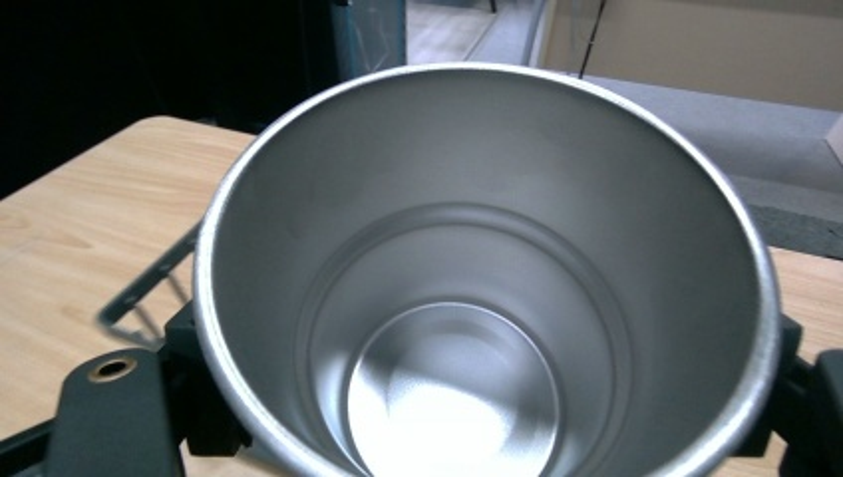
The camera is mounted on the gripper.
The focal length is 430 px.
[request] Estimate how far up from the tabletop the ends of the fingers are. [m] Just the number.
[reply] 0.167
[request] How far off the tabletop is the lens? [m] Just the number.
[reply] 0.249
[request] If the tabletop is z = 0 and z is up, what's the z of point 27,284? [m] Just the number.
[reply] 0.000
